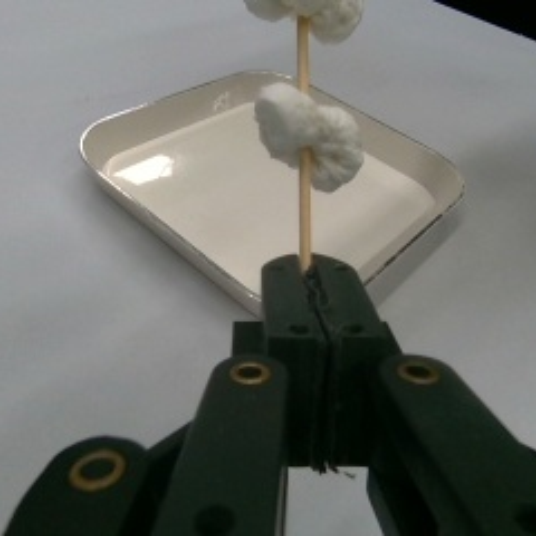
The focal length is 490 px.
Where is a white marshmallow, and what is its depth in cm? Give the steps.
Pixel: (300, 126)
Edge pixels: (260, 98), (357, 169)
Apparent span = sqrt((357 - 260)**2 + (169 - 98)**2) = 120 px
Actual span ~ 2.2 cm
Distance from the camera = focal length * actual span / apparent span = 490 * 2.2 / 120 = 9.0 cm
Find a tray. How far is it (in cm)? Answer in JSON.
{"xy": [175, 155], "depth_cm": 25.1}
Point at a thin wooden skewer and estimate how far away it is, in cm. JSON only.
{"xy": [307, 159], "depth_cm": 8.8}
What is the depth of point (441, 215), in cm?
22.0
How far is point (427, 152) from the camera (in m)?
0.26
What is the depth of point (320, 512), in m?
0.14
